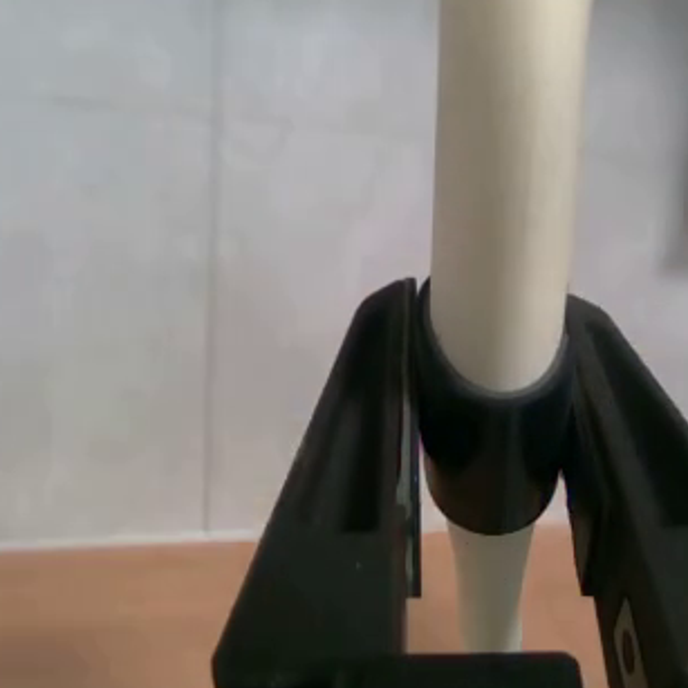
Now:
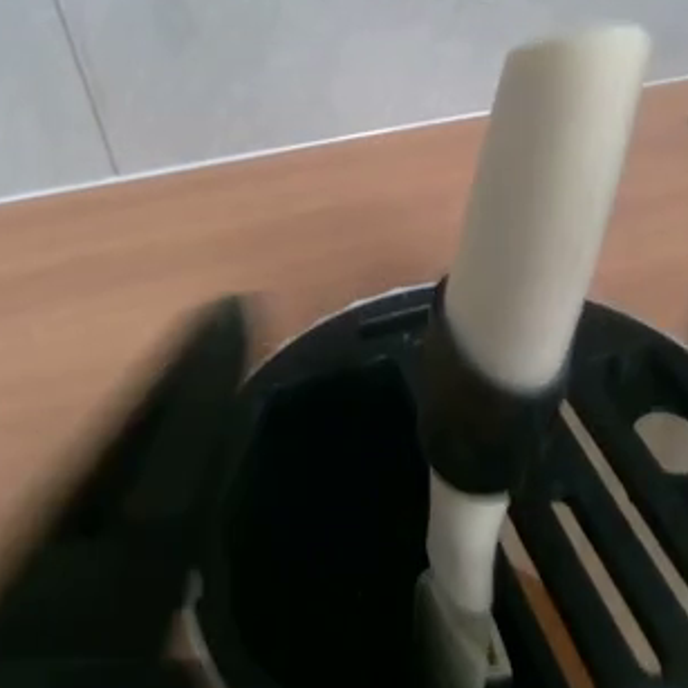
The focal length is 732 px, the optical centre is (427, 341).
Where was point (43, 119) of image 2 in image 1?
[145, 484]
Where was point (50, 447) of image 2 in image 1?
out of view
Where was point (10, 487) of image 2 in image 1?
out of view
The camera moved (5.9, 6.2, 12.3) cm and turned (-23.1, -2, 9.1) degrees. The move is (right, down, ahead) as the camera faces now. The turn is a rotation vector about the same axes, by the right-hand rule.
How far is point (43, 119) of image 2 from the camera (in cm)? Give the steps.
In image 1: (145, 484)
Lens distortion: small
Without the rotation = (145, 484) rotated by (23.1, 2, -9.1) degrees = (178, 227)
Parallax in x = 178 − 43 = 135 px
Pixels from centre = 178 − 427 = -249 px
Depth = (focal length × move right − pixels from centre × move ahead) / parallax = (732 × 5.9 − (-249) × 12.3) / 135 = (4318.8 − (-3062.7)) / 135 = 7381.5 / 135 = 54.7 cm
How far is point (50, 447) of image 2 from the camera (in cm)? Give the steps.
In image 1: out of view, so can't triangulate
Depth ≈ 38.7 cm
